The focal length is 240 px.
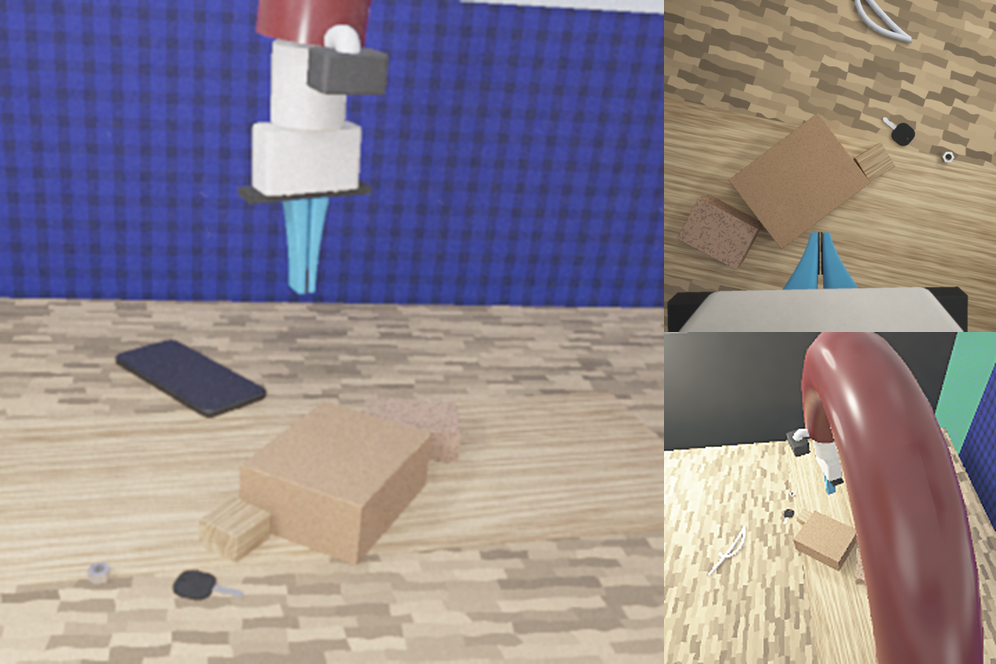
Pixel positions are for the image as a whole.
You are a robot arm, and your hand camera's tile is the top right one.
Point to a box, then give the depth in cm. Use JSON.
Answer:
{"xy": [799, 181], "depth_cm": 25.6}

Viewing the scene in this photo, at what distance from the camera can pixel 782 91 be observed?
0.302 m

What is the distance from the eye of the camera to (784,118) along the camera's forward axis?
30.3 centimetres

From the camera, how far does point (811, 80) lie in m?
0.302

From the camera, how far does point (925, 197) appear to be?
0.308m

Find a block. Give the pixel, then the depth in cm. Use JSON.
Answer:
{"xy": [874, 161], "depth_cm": 28.3}

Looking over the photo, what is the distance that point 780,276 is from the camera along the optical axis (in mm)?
307

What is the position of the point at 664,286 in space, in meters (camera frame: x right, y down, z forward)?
(-0.214, 0.155, 0.305)

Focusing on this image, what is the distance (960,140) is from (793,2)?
0.274 meters

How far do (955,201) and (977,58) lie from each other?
184 millimetres

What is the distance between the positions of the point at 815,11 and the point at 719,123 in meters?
0.186

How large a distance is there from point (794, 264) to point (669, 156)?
0.687 ft

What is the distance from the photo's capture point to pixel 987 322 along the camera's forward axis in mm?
314

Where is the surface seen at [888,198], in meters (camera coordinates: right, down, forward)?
(0.075, 0.042, 0.307)

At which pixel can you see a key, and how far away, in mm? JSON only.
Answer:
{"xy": [901, 133], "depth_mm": 303}

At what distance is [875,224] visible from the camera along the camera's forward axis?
308mm

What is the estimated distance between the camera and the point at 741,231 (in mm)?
276

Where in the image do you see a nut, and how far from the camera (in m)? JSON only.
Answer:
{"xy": [950, 155], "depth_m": 0.303}
